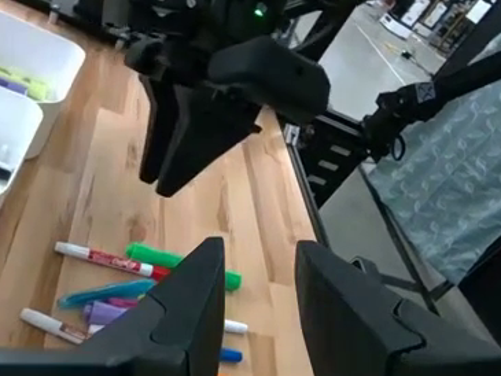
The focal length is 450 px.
What is the lateral distance, with direction, from the gripper tips to the green marker seen at [140, 251], in cm?
left 9.4 centimetres

Depth estimate for the green marker seen at [140, 251], please. (Unit: cm)
42.3 centimetres

